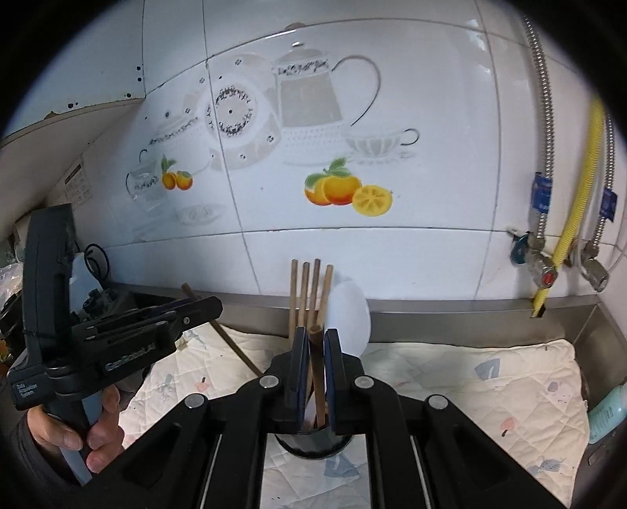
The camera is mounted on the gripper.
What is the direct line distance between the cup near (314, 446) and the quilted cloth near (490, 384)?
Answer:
about 27.8 cm
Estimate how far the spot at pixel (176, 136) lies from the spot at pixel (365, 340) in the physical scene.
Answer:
about 35.1 cm
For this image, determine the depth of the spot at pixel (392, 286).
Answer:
about 31.7 cm
